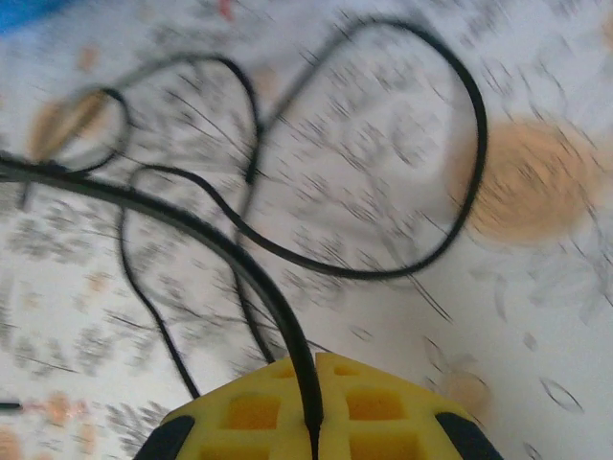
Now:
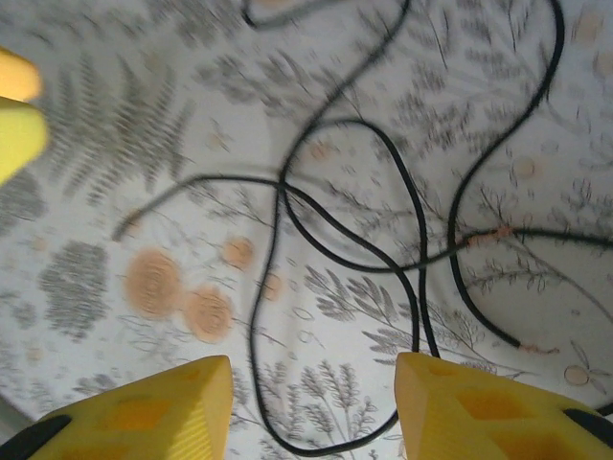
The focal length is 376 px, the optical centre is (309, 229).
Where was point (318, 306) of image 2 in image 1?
[123, 447]
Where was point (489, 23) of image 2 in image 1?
[191, 109]
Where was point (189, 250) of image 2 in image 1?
[22, 419]
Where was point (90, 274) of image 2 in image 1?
out of view
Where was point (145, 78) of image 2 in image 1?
out of view
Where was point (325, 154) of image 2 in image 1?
[101, 284]
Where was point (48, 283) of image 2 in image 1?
out of view
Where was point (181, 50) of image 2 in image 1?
out of view
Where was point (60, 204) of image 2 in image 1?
out of view
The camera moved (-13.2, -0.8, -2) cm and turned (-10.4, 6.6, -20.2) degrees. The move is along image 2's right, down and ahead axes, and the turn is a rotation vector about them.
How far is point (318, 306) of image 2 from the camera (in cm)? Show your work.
In image 1: (123, 447)
Lens distortion: small
Corrected for the turn = (123, 447) rotated by (10.4, -6.6, 20.2) degrees = (28, 295)
Disparity in x = 28 − 318 = -290 px
Pixels from centre = 28 − 309 = -281 px
Depth = (focal length × move right − pixels from centre × move ahead) / disparity = (376 × (-13.2) − (-281) × (-2)) / (-290) = (-4963.2 − 562) / (-290) = -5525.2 / (-290) = 19.1 cm
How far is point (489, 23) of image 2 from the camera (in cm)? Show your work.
In image 1: (191, 109)
Lens distortion: small
Corrected for the turn = (191, 109) rotated by (10.4, -6.6, 20.2) degrees = (198, -25)
Disparity in x = 198 − 489 = -291 px
Pixels from centre = 198 − 309 = -111 px
Depth = (focal length × move right − pixels from centre × move ahead) / disparity = (376 × (-13.2) − (-111) × (-2)) / (-291) = (-4963.2 − 222) / (-291) = -5185.2 / (-291) = 17.8 cm
